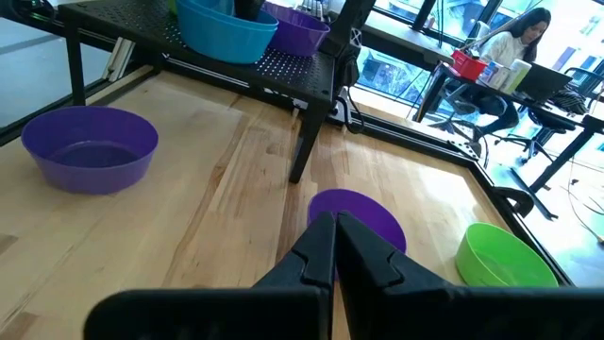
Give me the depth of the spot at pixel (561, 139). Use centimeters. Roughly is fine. 340
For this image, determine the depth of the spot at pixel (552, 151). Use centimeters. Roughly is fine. 348
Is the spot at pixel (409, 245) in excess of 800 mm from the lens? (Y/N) N.
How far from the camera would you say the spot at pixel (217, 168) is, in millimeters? 411
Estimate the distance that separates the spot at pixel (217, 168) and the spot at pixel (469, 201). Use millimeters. 460
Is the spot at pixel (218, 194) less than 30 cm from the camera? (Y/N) N.
